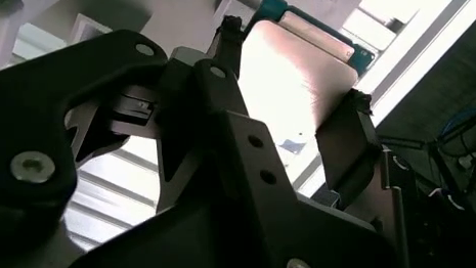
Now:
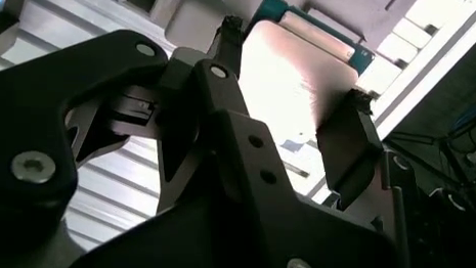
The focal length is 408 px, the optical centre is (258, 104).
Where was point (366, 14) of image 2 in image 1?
[307, 5]
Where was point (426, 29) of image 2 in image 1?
[389, 25]
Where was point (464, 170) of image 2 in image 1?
[455, 177]
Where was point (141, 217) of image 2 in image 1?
hidden
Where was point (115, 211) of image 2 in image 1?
hidden
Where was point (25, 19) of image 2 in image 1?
out of view
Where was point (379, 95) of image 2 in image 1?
hidden
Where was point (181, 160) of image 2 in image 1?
on the gripper
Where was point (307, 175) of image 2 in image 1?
hidden
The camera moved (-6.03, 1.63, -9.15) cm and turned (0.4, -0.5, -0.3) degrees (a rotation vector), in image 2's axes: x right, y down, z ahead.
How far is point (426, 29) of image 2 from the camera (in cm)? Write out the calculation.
In image 1: (389, 25)
Lens distortion: small
With the camera's turn undone = (389, 25) rotated by (-0.4, 0.5, 0.3) degrees = (393, 28)
Shift in x = 393 - 426 = -33 px
Pixels from centre = 393 - 258 = 135 px
Depth = (focal length * move right - pixels from centre * move ahead) / shift = (408 * (-6.03) - 135 * (-9.15)) / (-33) = (-2460.24 - (-1235.25)) / (-33) = -1224.99 / (-33) = 37.1 cm
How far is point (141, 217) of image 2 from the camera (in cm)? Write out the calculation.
In image 1: hidden, so can't triangulate
Depth ~ 49.4 cm
